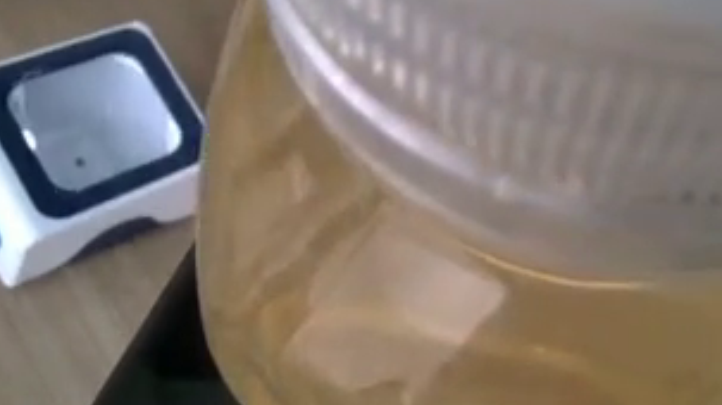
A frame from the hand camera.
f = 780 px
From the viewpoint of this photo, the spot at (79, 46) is 407 mm away.
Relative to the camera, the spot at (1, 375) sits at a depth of 386 mm.
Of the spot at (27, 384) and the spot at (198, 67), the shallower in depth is the spot at (27, 384).
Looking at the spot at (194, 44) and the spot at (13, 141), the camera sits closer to the spot at (13, 141).
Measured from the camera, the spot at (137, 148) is 400 mm away.
